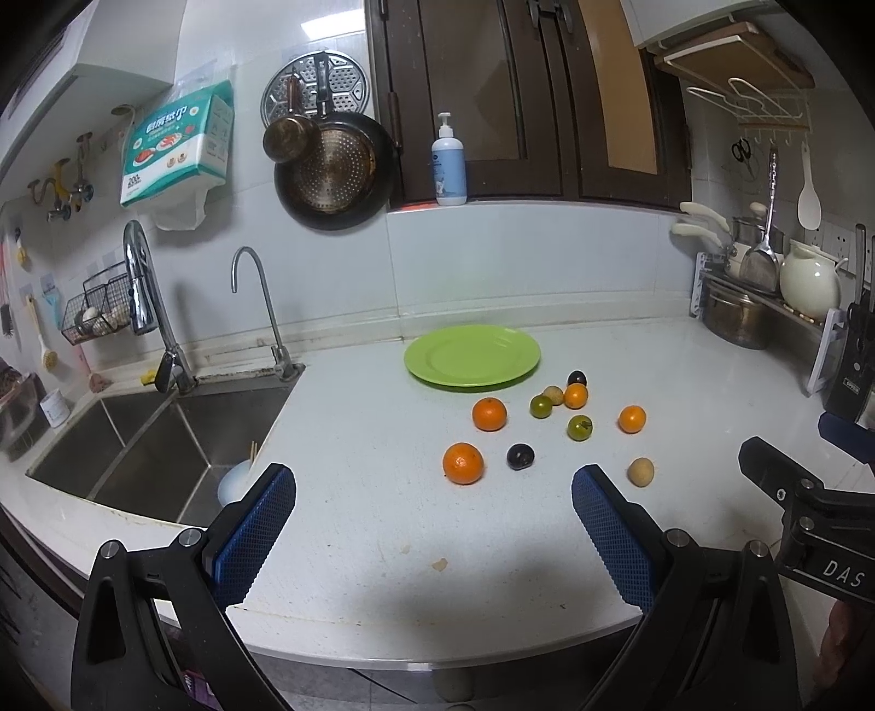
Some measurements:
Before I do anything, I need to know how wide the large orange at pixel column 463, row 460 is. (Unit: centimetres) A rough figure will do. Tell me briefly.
4 cm or so.
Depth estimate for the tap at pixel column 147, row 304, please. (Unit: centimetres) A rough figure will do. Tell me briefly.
I'd say 40 cm.
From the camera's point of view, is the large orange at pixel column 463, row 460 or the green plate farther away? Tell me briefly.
The green plate is more distant.
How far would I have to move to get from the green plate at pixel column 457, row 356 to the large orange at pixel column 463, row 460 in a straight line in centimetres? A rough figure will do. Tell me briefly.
Around 27 cm.
